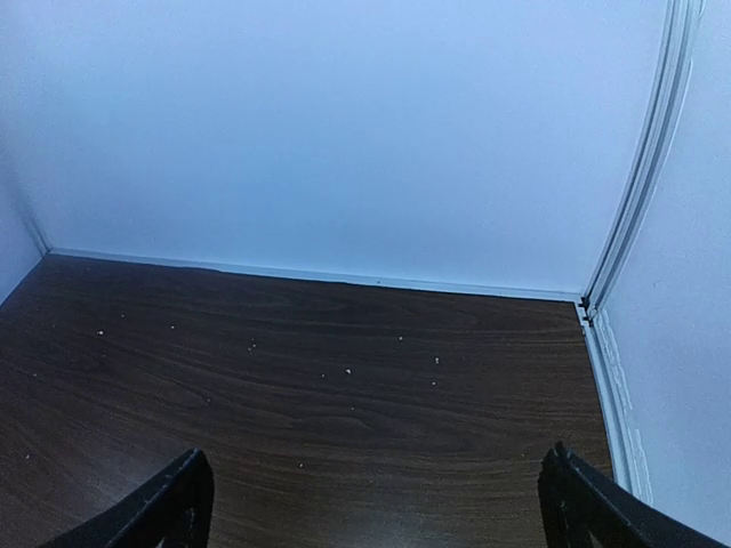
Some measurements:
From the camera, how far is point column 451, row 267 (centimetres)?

58.6 centimetres

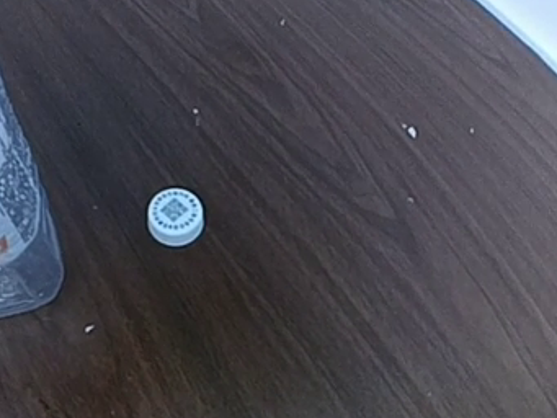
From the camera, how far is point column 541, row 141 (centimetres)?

38.0 centimetres

